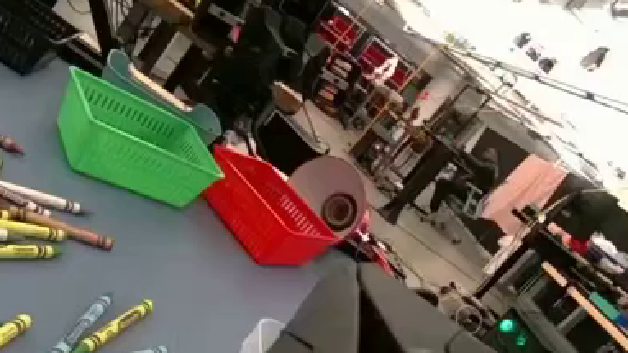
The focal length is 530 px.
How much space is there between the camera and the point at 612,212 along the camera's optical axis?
11.043 feet

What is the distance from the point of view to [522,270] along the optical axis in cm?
354.8

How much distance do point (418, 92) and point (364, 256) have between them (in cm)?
339.6

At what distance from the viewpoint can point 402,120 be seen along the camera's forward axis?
398.3 cm

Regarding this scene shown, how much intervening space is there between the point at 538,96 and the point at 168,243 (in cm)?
395.5

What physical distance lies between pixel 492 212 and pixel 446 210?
315 millimetres

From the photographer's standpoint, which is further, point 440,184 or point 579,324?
point 440,184

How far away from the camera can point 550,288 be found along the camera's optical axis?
3.244m

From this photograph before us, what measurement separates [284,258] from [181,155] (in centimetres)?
17.2

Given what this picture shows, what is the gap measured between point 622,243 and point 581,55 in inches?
56.25

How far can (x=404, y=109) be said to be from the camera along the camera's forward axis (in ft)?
13.070

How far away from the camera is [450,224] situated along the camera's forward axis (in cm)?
388.0

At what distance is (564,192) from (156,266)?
12.021 ft

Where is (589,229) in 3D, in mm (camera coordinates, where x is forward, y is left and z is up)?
(3416, -1740, -334)

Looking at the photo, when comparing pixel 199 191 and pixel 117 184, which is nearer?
pixel 117 184

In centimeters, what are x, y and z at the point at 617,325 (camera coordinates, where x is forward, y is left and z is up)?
(276.8, -156.8, -77.3)

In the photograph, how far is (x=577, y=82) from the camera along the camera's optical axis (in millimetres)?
3891

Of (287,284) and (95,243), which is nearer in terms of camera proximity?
(95,243)

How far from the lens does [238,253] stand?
53.5 centimetres

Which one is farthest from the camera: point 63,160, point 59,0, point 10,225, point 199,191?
point 59,0

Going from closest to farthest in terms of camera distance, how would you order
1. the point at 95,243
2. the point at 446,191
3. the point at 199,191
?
the point at 95,243 < the point at 199,191 < the point at 446,191

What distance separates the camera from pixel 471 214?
151.92 inches

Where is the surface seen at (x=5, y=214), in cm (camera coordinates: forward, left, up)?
(34.5, 20.3, -2.5)
